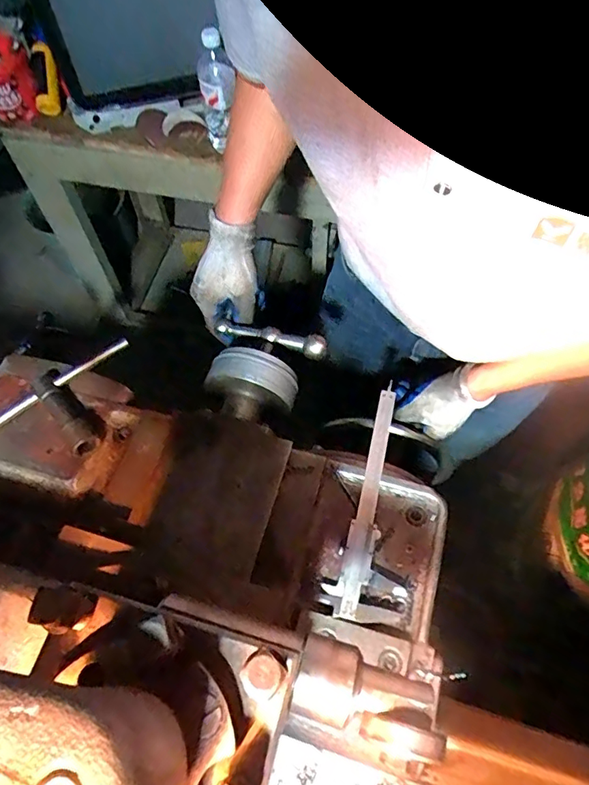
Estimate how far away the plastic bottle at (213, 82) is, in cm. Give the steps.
Edges: (203, 28), (223, 151)
Real size ≈ 24.0 cm
Size in pixels = √((223 − 203)² + (151 − 28)²) = 125 px
Focal length ≈ 510 px
Distance = focal length × real size / size in pixels = 510 × 24.0 / 125 = 97.9 cm
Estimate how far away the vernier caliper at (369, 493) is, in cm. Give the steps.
Edges: (383, 390), (372, 621)
Real size ≈ 22.4 cm
Size in pixels = √((383 − 372)² + (621 − 390)²) = 231 px
Distance = focal length × real size / size in pixels = 510 × 22.4 / 231 = 49.5 cm
